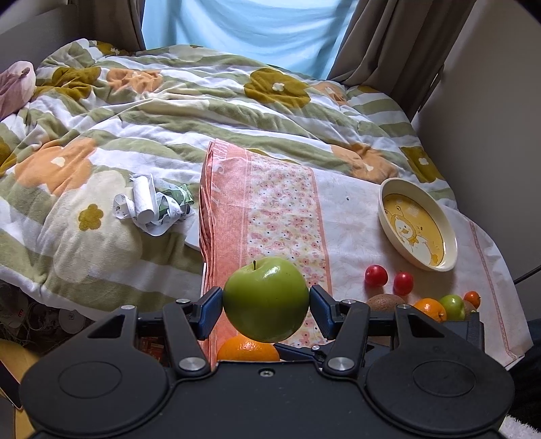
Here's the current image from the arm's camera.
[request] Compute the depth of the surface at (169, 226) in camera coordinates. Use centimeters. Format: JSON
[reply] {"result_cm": 50}
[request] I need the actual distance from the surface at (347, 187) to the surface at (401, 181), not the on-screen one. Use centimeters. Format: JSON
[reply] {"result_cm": 12}
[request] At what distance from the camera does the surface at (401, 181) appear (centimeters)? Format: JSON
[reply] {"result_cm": 43}
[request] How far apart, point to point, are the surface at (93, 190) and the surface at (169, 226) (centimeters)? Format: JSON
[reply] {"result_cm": 23}
